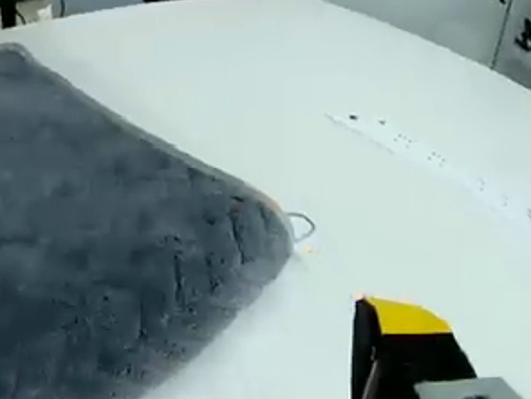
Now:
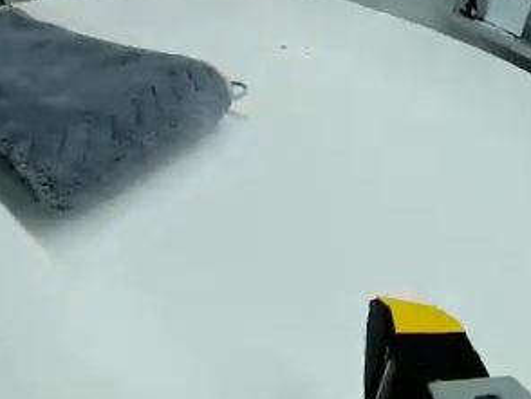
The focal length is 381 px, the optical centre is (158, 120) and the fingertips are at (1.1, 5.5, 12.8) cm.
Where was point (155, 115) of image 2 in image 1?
[170, 318]
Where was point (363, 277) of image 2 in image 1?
out of view
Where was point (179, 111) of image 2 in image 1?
[211, 305]
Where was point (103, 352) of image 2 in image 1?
out of view
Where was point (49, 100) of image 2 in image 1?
[18, 259]
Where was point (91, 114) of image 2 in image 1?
[68, 313]
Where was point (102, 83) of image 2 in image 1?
[104, 226]
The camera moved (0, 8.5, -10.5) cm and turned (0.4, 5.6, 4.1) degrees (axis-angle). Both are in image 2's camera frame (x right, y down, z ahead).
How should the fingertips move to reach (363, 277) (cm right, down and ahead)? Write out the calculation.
Same point in image 1: out of view, so can't triangulate
Depth ≈ 18.0 cm
Right of the camera ≈ 11.6 cm
Down from the camera ≈ 8.8 cm
Offset = (right, down, depth) − fingertips = (11.6, 8.8, 18.0) − (1.1, 5.5, 12.8) = (10.5, 3.3, 5.2) cm
Between the fingers? no
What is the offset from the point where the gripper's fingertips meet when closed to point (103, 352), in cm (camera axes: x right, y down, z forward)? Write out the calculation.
Same point in image 1: out of view, so can't triangulate
Depth ≈ 14.5 cm
Right of the camera ≈ -2.4 cm
Down from the camera ≈ 10.3 cm
Offset = (right, down, depth) − fingertips = (-2.4, 10.3, 14.5) − (1.1, 5.5, 12.8) = (-3.5, 4.8, 1.7) cm
Between the fingers? no
